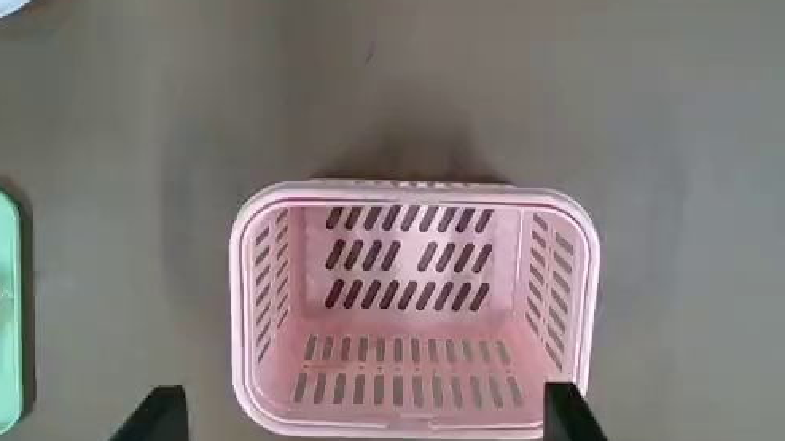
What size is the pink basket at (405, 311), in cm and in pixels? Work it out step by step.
Real size: about 27.6 cm
Opposite edges: (231, 306), (593, 314)
Size in the image = sqrt((593 - 231)^2 + (314 - 306)^2) = 362 px
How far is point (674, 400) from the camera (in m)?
0.65
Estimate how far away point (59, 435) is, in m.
0.65
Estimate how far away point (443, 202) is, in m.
0.46
